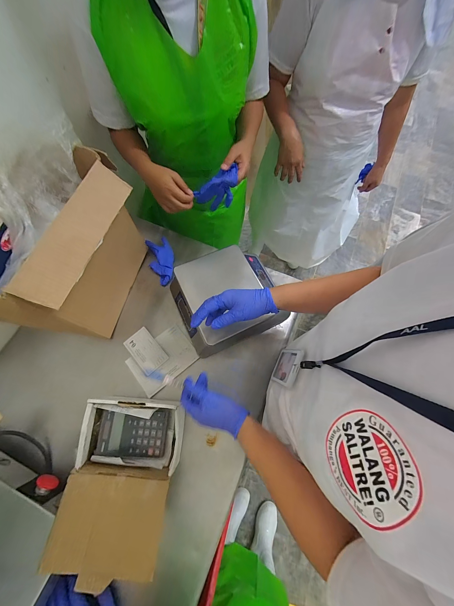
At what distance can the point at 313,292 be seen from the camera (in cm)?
40.7

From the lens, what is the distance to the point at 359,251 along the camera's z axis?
1.605m

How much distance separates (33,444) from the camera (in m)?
0.529

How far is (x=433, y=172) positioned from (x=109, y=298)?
2.532 m

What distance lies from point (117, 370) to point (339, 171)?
967 mm

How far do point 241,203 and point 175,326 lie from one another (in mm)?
540

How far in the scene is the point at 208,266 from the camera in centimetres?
59.8

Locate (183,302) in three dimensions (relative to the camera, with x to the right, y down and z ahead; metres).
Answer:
(-0.113, -0.002, 0.605)

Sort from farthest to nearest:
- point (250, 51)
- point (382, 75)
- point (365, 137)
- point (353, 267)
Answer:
point (353, 267)
point (365, 137)
point (382, 75)
point (250, 51)

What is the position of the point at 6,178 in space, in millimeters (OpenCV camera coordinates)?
(-376, -212, 394)

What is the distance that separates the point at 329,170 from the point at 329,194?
12.1 centimetres

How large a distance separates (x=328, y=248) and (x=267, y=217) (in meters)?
0.399

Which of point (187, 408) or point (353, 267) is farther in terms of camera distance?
point (353, 267)

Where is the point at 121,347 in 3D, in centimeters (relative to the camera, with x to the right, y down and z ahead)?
(-29.4, 12.4, 64.4)

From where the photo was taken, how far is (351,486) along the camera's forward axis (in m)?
0.202

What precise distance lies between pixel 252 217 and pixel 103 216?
29.87 inches

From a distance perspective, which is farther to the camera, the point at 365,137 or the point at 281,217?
the point at 281,217

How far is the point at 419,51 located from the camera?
564mm

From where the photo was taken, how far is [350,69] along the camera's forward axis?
57.8 centimetres

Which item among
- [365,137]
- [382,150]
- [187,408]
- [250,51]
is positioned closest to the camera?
[187,408]

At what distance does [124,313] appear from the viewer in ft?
2.232

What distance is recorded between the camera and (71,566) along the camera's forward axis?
393mm

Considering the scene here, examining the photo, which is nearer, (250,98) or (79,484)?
(79,484)
